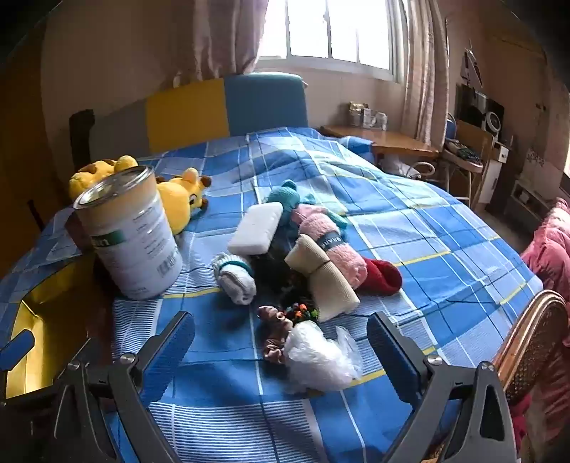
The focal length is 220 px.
Given the point at (448, 259) and the point at (330, 266), the farther one from the lens is the point at (448, 259).
The point at (404, 129) sits 1209 mm from the camera.
The distance separating the point at (171, 201) and the point at (313, 304) is roughly 282 mm.
Of the point at (290, 400) and the point at (171, 201), the one with the larger depth is the point at (171, 201).
Of the point at (313, 304) and the point at (230, 372), nearest the camera position is the point at (230, 372).
The actual distance between the point at (230, 372) and the point at (330, 266) is close to 163 mm.
